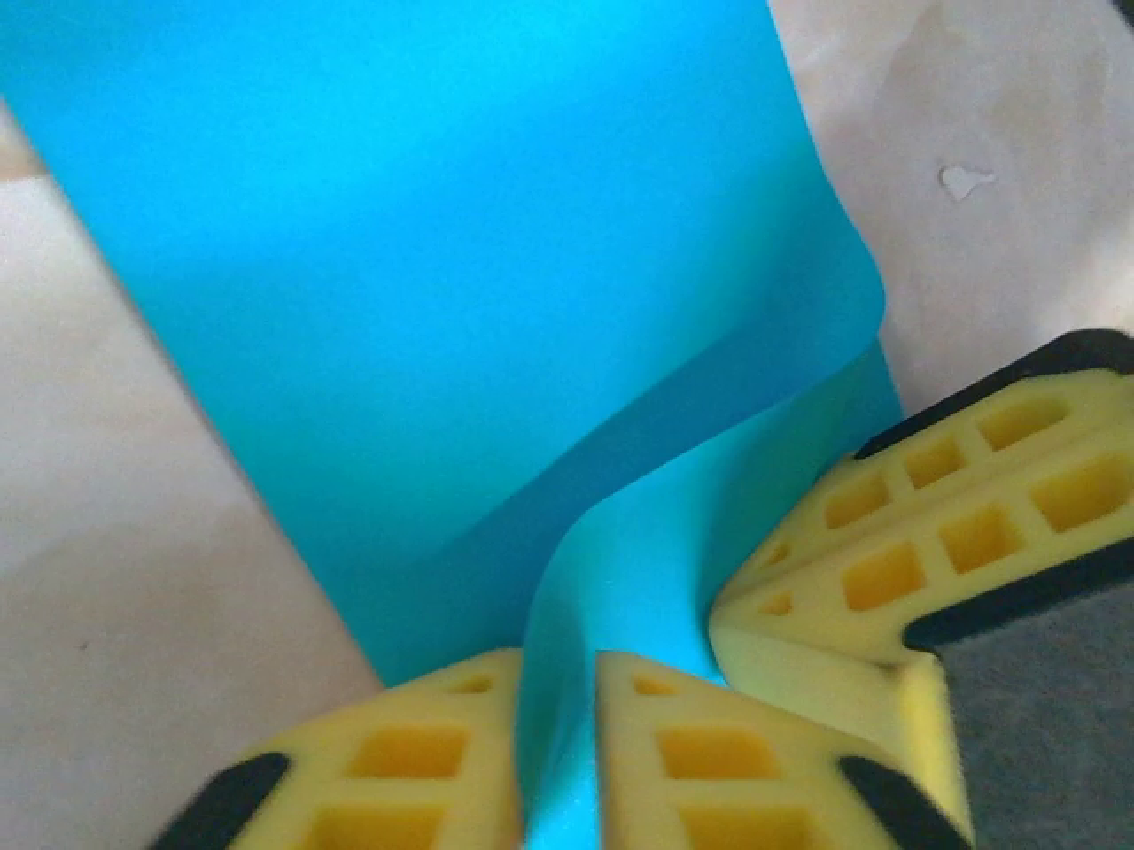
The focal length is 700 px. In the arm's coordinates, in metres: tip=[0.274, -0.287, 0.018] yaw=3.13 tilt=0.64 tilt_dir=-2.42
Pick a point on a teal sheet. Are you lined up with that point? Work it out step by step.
Teal sheet: pixel (463, 257)
Where the gripper would land, going straight down: (560, 684)
Error right in the picture ≈ -0.013 m
Error up in the picture ≈ 0.056 m
Picture right, in the arm's axes = (cos(yaw), sin(yaw)) = (cos(3.13), sin(3.13)) = (-1.000, 0.012)
Picture up, in the arm's axes = (-sin(yaw), cos(yaw)) = (-0.012, -1.000)
Move = error right × picture right + error up × picture up = -0.013 × (-1.000, 0.012) + 0.056 × (-0.012, -1.000) = (0.012, -0.056) m
Target = tip + move = (0.274, -0.287) + (0.012, -0.056) = (0.286, -0.343) m
Length of the move = √(0.012² + (-0.056)²) = 0.057 m
Lined up (within 0.02 m)? 0.057 ≥ 0.02, so no
